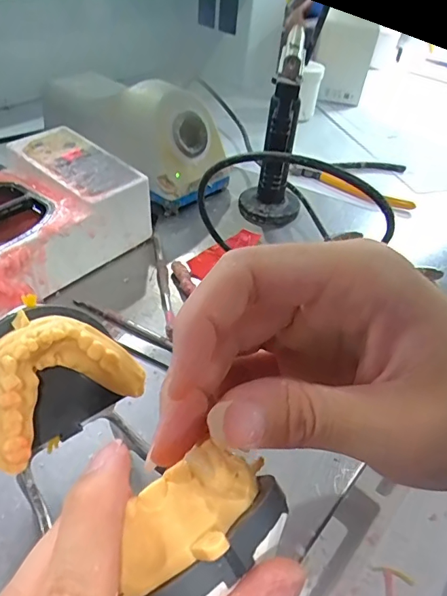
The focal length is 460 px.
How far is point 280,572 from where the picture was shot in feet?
0.356

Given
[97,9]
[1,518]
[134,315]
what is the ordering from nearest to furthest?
[1,518] < [134,315] < [97,9]

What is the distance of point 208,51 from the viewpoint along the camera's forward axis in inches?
29.82

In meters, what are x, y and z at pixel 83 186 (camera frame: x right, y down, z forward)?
(-0.106, -0.085, 0.348)

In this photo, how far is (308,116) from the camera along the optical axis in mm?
674

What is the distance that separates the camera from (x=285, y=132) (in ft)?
1.267

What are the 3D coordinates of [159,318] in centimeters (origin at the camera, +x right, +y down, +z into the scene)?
(-4.7, 1.5, 33.5)

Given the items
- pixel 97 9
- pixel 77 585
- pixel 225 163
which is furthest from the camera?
pixel 97 9

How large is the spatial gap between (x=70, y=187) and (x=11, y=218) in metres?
0.049

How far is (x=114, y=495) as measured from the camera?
114mm

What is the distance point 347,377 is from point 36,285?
0.243 metres

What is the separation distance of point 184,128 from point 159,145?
0.031 m

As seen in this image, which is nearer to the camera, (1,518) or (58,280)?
(1,518)

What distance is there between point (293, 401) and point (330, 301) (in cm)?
3.2

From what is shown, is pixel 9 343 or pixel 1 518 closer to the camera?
pixel 9 343

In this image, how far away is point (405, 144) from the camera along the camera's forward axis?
0.694 m

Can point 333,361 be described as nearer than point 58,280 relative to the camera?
Yes

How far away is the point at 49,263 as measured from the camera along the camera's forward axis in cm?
32.7

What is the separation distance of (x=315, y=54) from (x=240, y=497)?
73.5 cm

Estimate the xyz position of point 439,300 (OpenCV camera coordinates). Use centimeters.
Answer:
(6.7, 0.1, 14.2)

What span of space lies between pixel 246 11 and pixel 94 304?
1.833 feet

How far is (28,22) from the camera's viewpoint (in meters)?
0.861

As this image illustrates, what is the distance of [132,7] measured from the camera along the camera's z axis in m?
0.805
